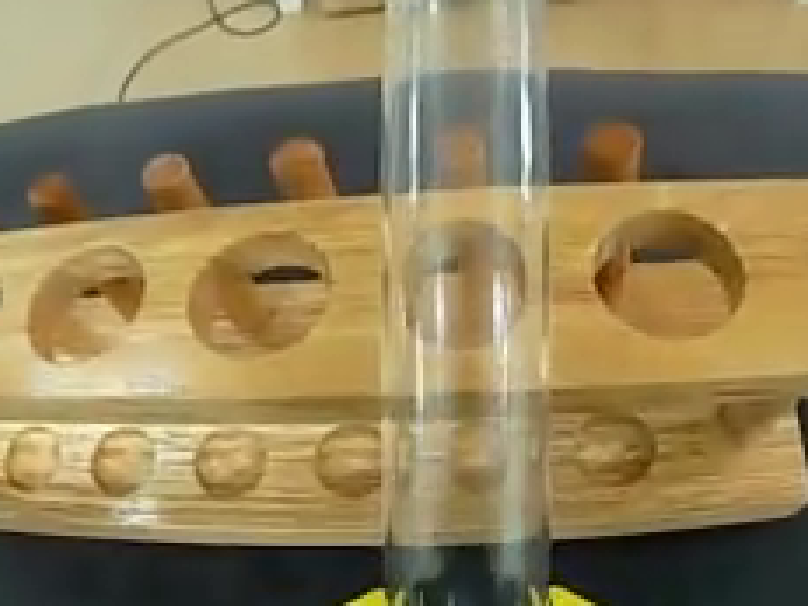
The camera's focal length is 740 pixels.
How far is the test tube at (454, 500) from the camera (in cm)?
9.5
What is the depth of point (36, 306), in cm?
10.7
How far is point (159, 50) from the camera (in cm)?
145.7
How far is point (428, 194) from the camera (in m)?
0.092
